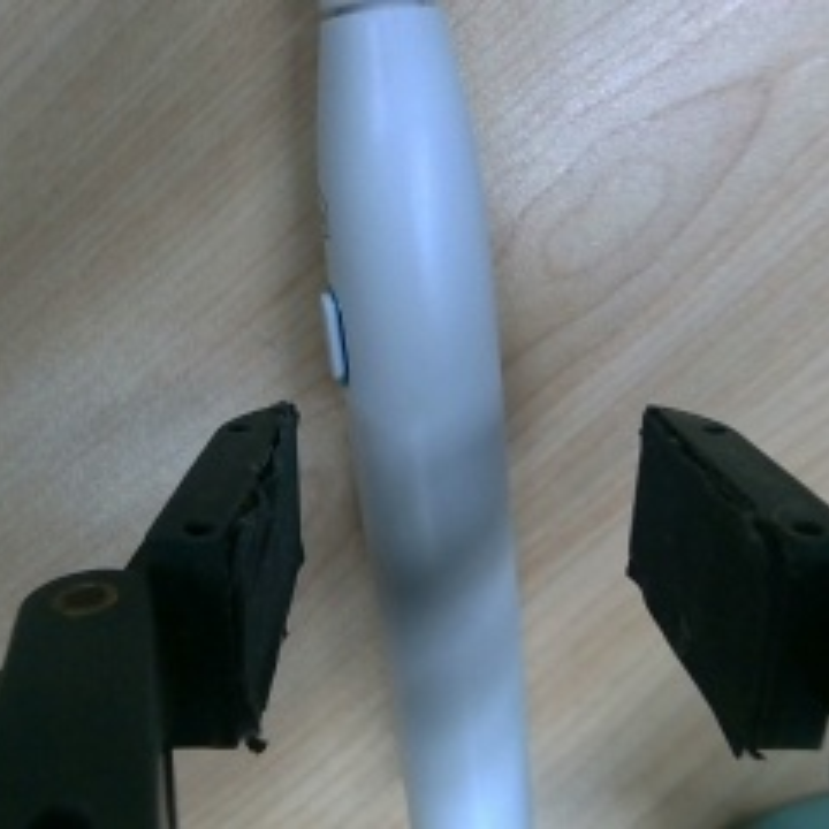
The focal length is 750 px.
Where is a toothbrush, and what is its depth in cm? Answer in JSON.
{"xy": [409, 295], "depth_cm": 10.4}
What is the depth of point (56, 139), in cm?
11.2
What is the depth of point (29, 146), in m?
0.112
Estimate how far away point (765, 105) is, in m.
0.121
